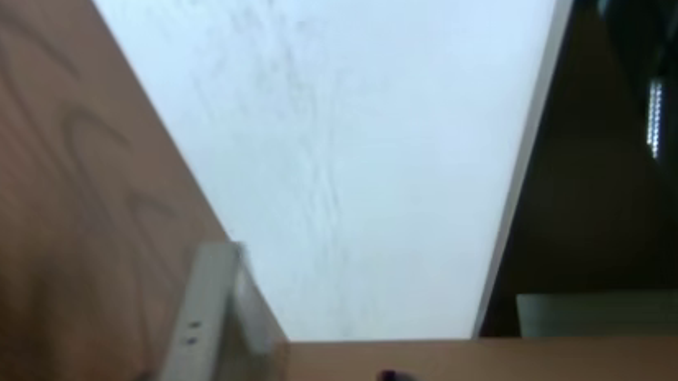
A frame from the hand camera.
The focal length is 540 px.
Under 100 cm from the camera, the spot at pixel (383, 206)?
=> Yes.
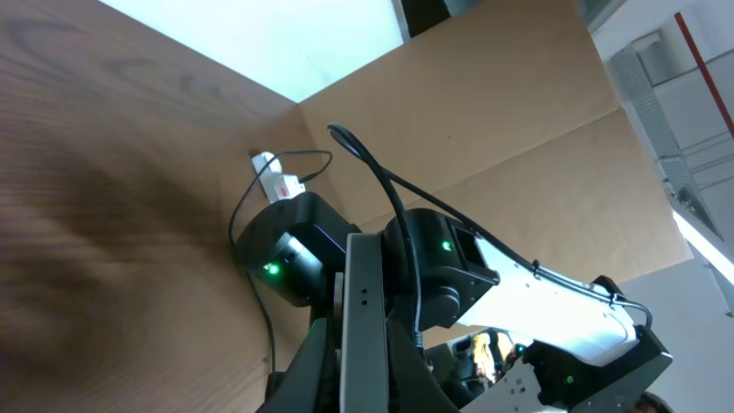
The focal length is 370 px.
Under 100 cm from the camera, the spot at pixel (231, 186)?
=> Yes.
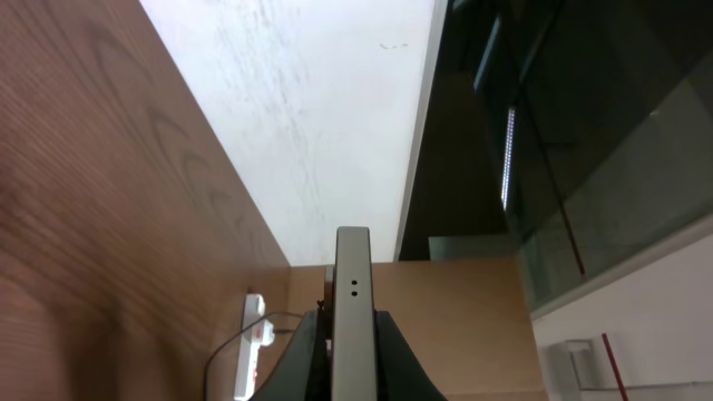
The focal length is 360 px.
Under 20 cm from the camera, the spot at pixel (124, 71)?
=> No.
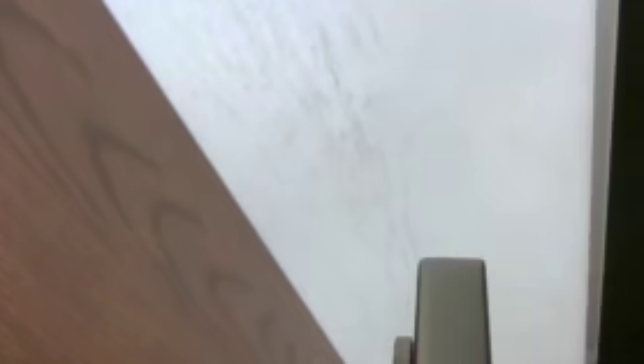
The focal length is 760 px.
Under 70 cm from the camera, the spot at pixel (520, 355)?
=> No.
